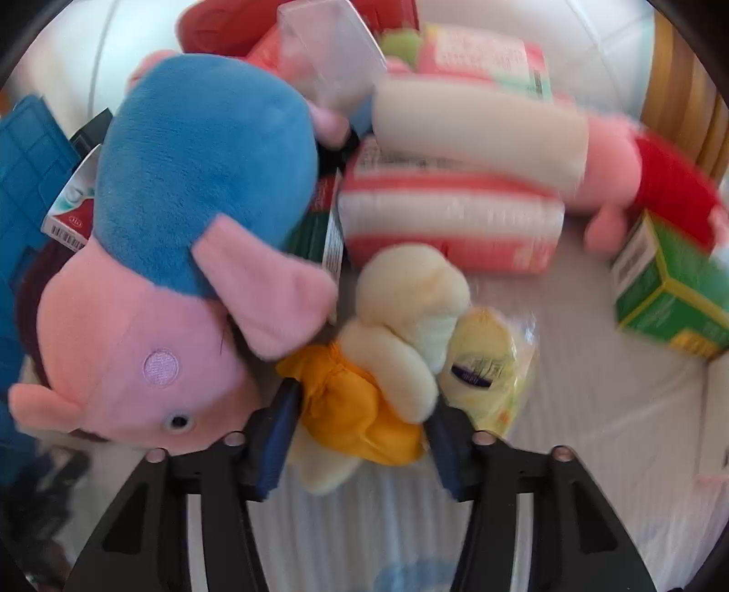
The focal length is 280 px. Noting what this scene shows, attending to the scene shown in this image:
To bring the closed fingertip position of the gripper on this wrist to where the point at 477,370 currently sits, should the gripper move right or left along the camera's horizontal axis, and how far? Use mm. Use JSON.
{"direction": "right", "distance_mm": 44}

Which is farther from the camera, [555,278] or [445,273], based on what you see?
[555,278]

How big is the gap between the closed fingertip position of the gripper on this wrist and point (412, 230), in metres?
0.081

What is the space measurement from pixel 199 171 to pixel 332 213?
70mm

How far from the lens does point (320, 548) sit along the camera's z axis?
0.339 ft

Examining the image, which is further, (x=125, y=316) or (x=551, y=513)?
(x=125, y=316)

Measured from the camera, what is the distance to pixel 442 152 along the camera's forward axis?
0.377ft

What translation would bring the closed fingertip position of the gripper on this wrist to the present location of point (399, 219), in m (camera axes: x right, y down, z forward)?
(0.018, -0.081, 0.002)

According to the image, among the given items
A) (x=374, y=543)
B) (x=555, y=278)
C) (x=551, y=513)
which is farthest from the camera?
(x=555, y=278)

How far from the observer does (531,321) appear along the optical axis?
0.140 m

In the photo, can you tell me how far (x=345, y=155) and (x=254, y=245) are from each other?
92 millimetres

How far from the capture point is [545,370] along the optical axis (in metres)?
0.126

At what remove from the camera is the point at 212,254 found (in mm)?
78

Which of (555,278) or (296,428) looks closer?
(296,428)

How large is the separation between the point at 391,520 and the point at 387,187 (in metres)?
0.160

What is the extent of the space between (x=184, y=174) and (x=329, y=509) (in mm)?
155

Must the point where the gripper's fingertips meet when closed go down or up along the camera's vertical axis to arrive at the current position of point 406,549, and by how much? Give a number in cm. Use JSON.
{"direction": "down", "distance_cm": 7.9}

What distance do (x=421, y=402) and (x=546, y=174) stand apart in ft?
0.371

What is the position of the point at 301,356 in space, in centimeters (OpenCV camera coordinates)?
(-2.4, 1.9, 11.1)

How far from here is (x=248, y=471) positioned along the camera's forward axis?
65mm

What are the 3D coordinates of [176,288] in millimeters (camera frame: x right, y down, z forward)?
(-62, -7, 80)

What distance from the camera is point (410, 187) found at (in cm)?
12.2

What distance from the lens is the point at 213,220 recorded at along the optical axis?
0.078 meters

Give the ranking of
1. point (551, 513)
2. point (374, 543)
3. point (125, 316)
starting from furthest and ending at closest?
point (374, 543), point (125, 316), point (551, 513)

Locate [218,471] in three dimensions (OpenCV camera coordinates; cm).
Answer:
(-3.9, 4.4, 6.1)

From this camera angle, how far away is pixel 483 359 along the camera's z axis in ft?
0.329
